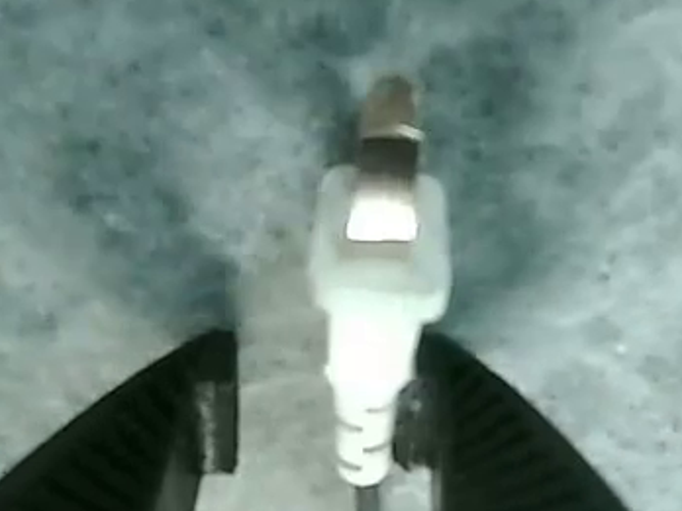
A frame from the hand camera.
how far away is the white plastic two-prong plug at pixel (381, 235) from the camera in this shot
0.089 m

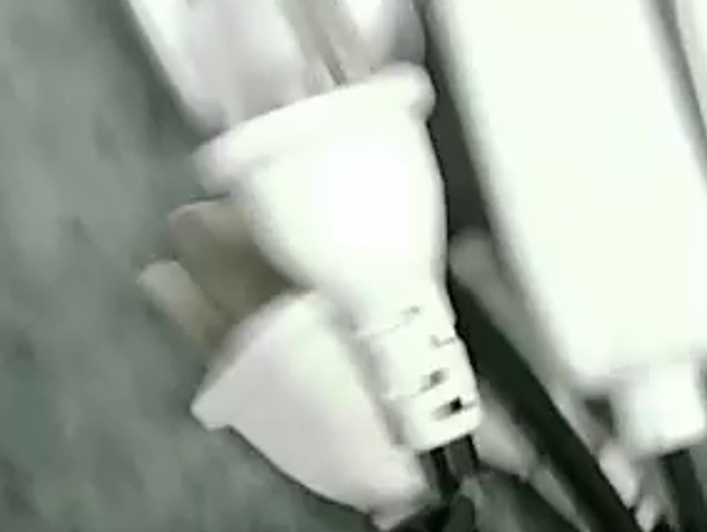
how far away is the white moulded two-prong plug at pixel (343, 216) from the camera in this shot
0.122 m

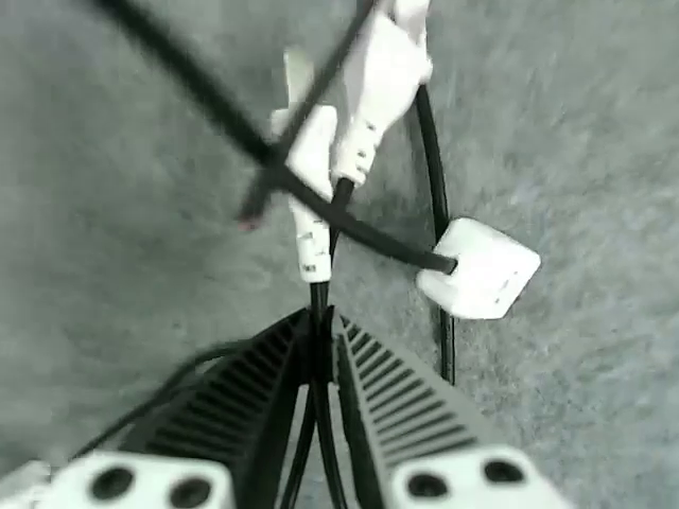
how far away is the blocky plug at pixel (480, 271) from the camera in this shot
0.164 m

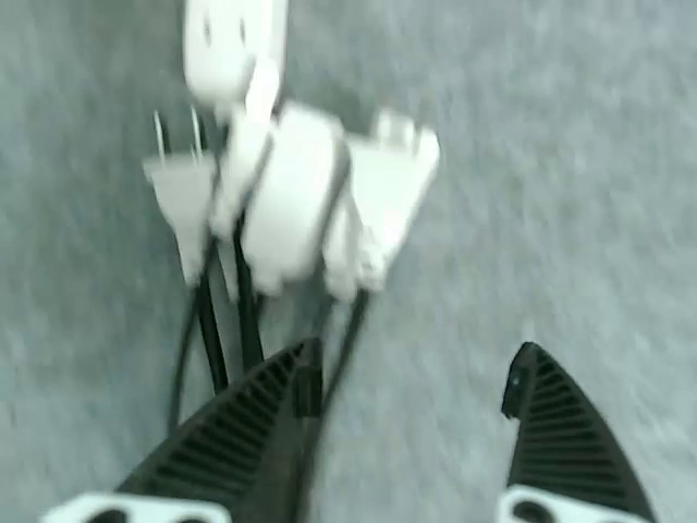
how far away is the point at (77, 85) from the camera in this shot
0.190 m

